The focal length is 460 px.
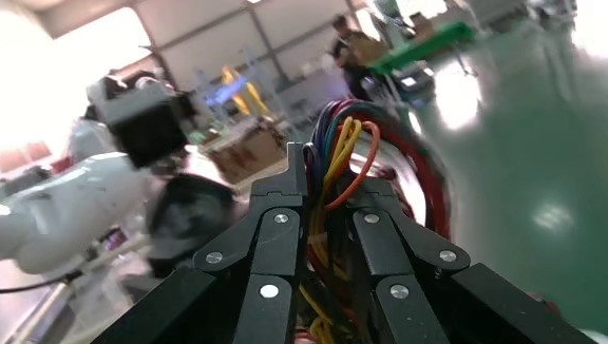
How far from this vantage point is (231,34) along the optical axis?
18.752 feet

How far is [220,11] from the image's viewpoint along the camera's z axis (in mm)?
5680

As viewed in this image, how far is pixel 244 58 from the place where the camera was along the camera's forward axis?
226.80 inches

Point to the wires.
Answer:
[339, 144]

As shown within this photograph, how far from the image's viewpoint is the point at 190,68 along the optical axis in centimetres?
573.0
